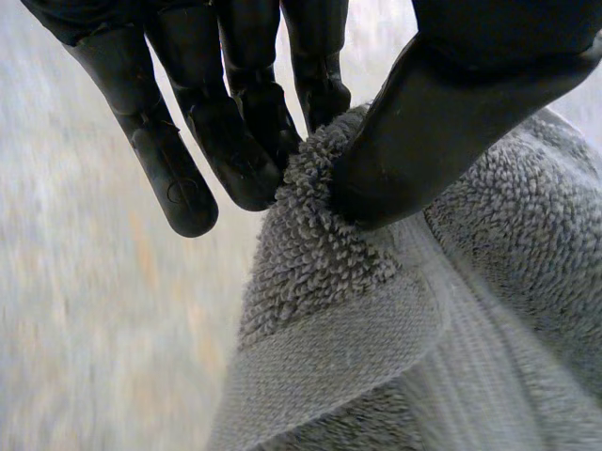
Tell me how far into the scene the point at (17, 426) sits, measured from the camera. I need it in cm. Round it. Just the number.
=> 43
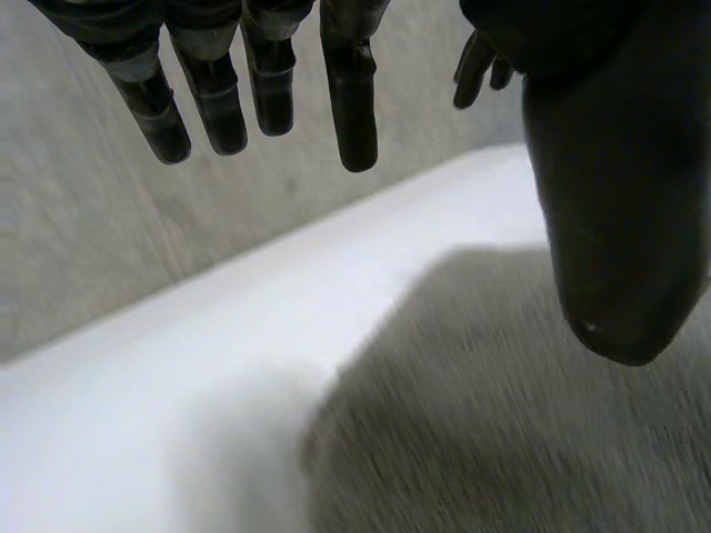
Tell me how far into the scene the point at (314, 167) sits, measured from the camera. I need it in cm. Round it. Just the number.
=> 73
